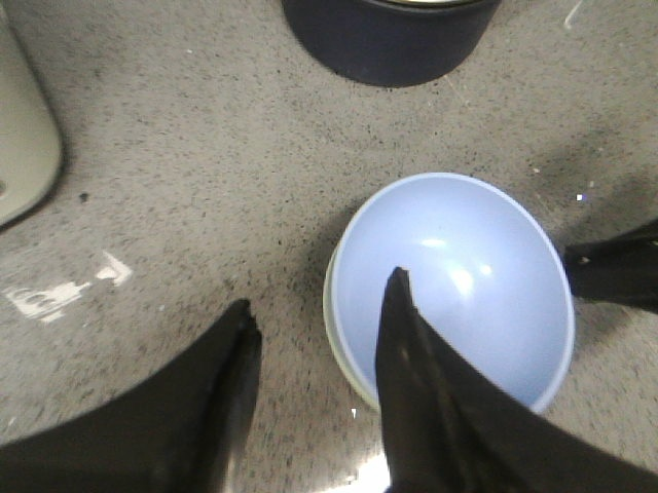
In its own frame, the gripper should go toward the saucepan @ x=391, y=35 by 4.2 cm to the right and 7.2 cm up.
The approach depth from the fingertips to the blue bowl @ x=463, y=278 is about 18.9 cm.
The z-distance from the camera to the saucepan @ x=391, y=35 is 31.9 cm.
The horizontal offset in the image from the tool tip to the blue bowl @ x=463, y=278 is 8.7 cm to the right.
